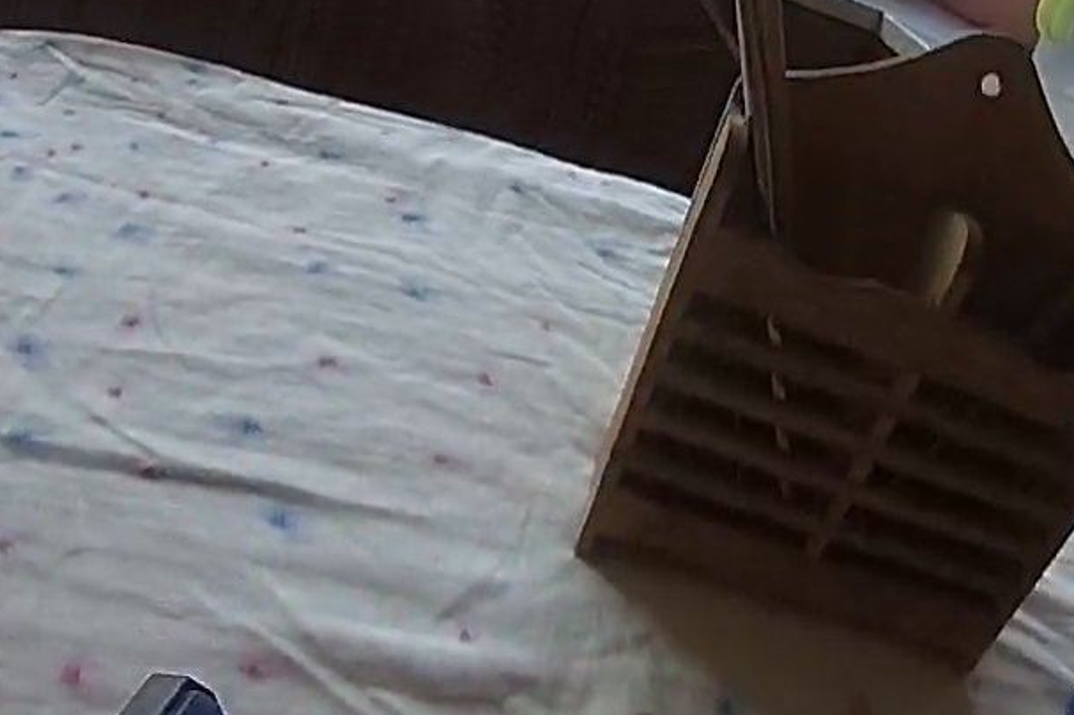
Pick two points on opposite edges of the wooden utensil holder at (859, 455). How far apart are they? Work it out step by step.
Actual span ≈ 21.3 cm
Edges: (814, 615), (1021, 46)
Apparent span = sqrt((1021 - 814)^2 + (615 - 46)^2) = 605 px
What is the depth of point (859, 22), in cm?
153.6
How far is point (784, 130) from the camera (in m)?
0.341
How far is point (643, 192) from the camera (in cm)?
67.7
